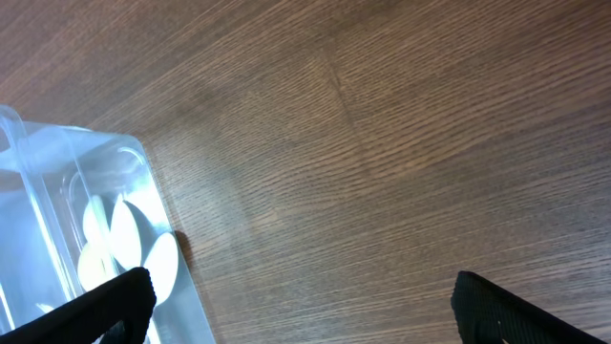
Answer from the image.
Question: The containers at [184, 308] is the target. How far do I shift sideways and vertically to align, in metres? Round it. Digits only. Positive means right and up.
Answer: (-0.10, -0.14)

Question: How far does the hand have to reach forward to get level with the containers at [184, 308], in metres? Round it. Digits only.
Answer: 0.12

